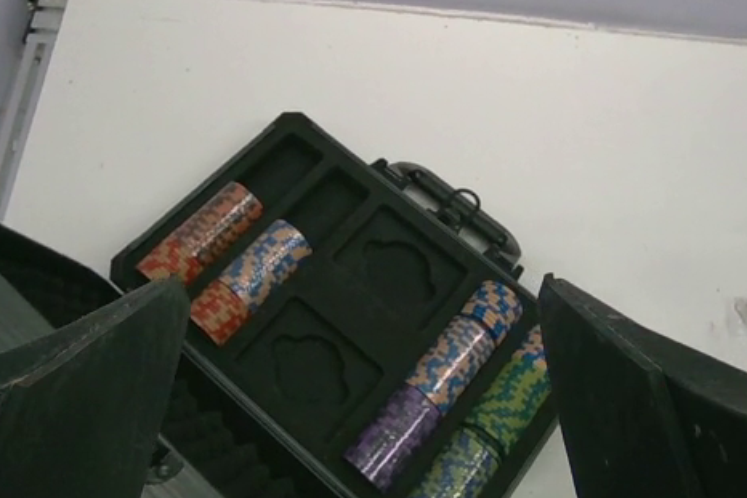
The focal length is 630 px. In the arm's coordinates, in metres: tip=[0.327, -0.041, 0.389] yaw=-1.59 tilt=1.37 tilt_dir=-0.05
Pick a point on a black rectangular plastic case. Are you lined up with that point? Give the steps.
Black rectangular plastic case: at (391, 271)
Going straight down, the gripper lands at: (317, 463)
Error right in the image ≈ 0.054 m
Error up in the image ≈ 0.151 m
Image right, in the arm's axes = (cos(yaw), sin(yaw)) = (cos(-1.59), sin(-1.59)) = (-0.019, -1.000)
Image up, in the arm's axes = (-sin(yaw), cos(yaw)) = (1.000, -0.019)
Move = error right × image right + error up × image up = 0.054 × (-0.019, -1.000) + 0.151 × (1.000, -0.019) = (0.150, -0.057) m
New position = tip + move = (0.327, -0.041) + (0.150, -0.057) = (0.477, -0.098) m
Distance to move = √(0.150² + (-0.057)²) = 0.160 m
Lined up (within 0.02 m)? 0.160 ≥ 0.02, so no
